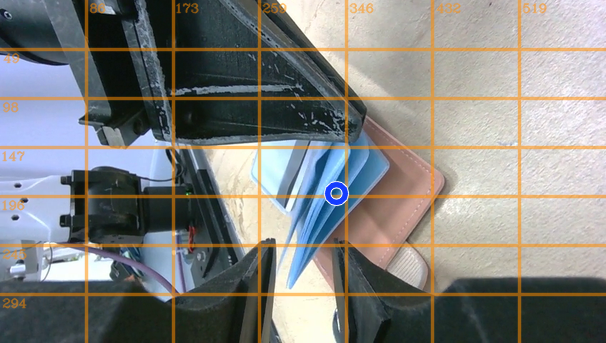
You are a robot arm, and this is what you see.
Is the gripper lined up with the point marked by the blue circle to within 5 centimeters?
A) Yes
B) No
A

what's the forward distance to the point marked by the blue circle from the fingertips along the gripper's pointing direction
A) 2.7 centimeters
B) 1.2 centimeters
A

